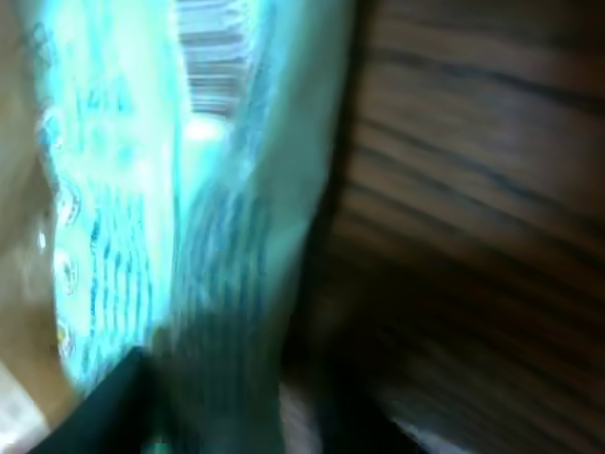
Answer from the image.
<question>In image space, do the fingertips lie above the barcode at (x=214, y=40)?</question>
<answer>No.</answer>
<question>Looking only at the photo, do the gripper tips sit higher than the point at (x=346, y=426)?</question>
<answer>Yes.</answer>
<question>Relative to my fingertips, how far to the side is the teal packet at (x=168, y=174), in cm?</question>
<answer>About 1.4 centimeters to the left.</answer>
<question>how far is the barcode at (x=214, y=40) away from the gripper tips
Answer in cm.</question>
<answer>6.7 centimeters, roughly.</answer>
